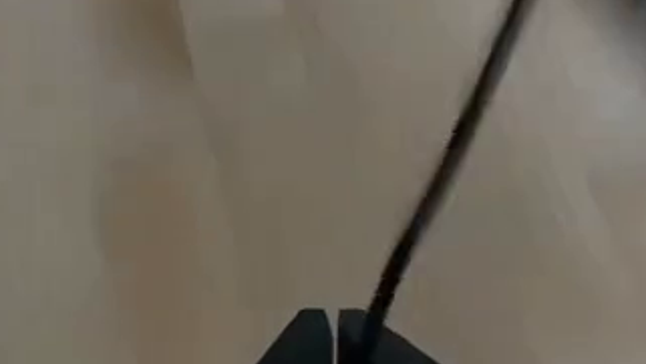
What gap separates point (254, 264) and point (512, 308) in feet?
0.282

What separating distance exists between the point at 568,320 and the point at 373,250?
0.220 feet

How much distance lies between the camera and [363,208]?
0.233m

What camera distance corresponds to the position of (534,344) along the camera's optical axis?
0.695 ft

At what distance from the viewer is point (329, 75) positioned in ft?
0.863

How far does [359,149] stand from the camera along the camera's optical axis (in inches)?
9.67

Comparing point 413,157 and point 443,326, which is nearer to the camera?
point 443,326

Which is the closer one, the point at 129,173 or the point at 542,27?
the point at 129,173

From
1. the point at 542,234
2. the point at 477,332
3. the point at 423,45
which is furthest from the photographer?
the point at 423,45

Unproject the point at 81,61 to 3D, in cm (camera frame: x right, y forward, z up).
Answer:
(-9.6, 25.7, 4.8)

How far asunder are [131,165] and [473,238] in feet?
0.406

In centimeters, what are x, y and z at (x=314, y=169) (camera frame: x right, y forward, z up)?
(-0.3, 23.9, 0.4)

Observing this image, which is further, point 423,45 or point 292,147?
point 423,45

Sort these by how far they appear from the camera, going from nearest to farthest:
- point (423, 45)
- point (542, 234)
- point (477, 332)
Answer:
point (477, 332), point (542, 234), point (423, 45)

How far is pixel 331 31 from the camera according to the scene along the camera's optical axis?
0.276m

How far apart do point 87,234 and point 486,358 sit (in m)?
0.137

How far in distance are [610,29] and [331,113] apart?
12.8 cm

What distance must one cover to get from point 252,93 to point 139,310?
96 millimetres

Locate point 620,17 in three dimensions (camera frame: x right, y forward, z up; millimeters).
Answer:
(126, 293, 70)

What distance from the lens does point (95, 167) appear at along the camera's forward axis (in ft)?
0.760

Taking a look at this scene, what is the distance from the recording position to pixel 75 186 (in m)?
0.227

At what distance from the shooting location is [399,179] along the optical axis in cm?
24.0

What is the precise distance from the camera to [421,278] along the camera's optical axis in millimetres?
221
